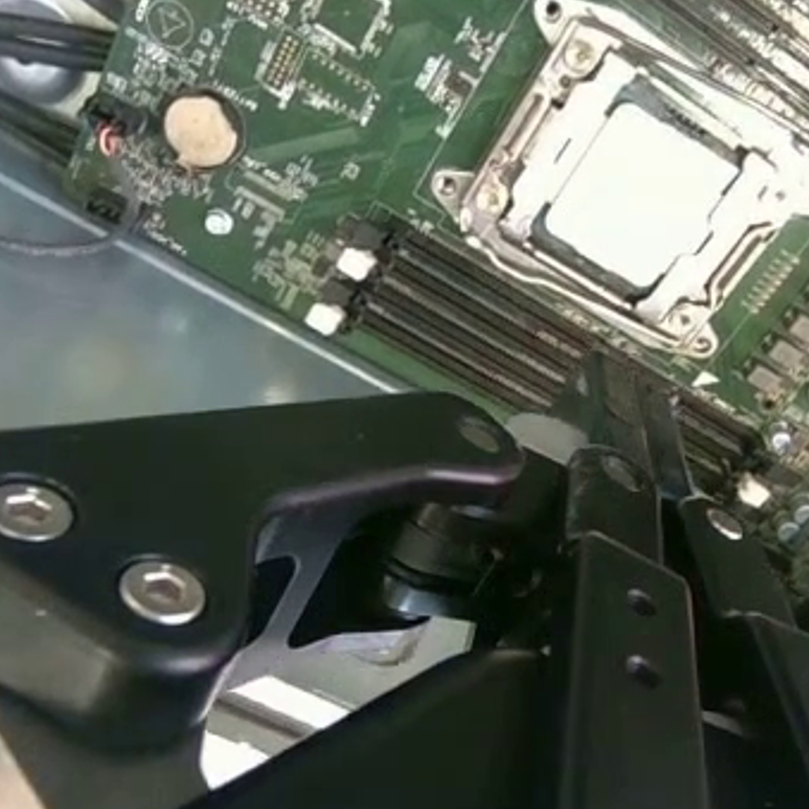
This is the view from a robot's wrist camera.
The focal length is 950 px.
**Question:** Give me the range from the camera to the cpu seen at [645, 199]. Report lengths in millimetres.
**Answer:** 274 mm, roughly.

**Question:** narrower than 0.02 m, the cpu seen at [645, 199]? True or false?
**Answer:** false

